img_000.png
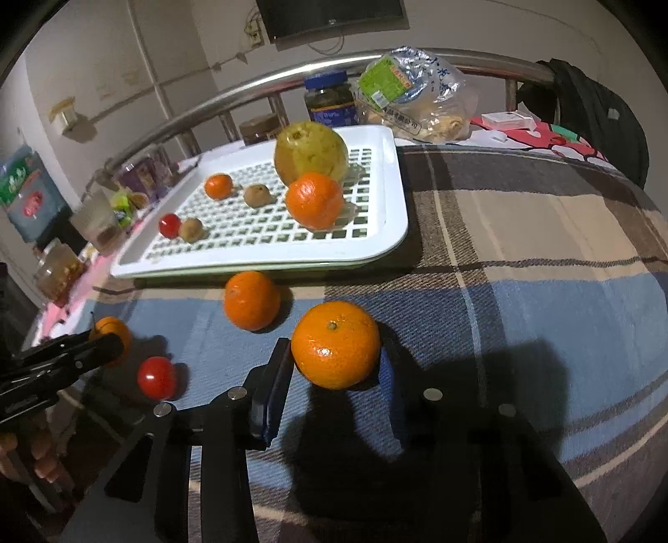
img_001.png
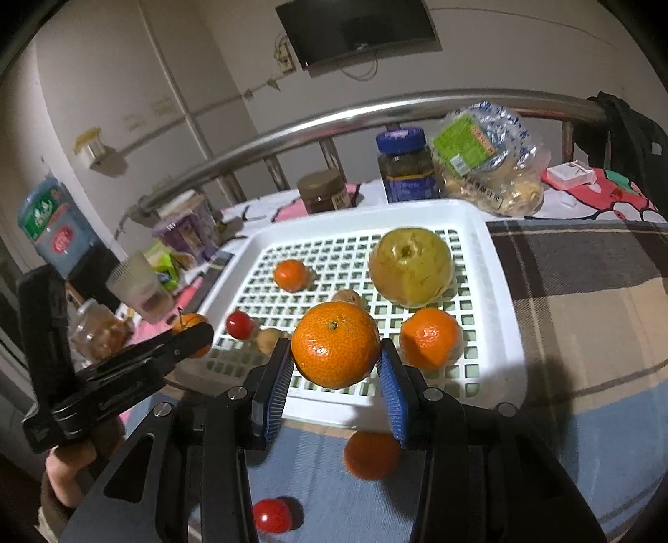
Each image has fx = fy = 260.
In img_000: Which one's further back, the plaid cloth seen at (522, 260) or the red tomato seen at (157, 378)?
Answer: That's the plaid cloth.
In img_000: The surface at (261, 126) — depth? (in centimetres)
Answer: It's 35.7 centimetres away.
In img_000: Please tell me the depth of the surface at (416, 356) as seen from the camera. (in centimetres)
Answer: The camera is 13.1 centimetres from the surface at (416, 356).
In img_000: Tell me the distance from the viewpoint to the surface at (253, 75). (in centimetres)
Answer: Somewhere near 119.8 centimetres.
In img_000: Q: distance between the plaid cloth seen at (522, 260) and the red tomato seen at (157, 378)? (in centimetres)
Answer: I get 26.6 centimetres.
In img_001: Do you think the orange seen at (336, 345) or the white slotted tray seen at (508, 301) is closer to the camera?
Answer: Going with the orange.
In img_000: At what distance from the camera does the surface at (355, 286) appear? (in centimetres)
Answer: 17.2 centimetres.
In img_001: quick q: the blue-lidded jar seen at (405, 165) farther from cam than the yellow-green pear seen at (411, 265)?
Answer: yes
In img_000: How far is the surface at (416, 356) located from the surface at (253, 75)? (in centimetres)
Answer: Best guess: 180.1 centimetres.
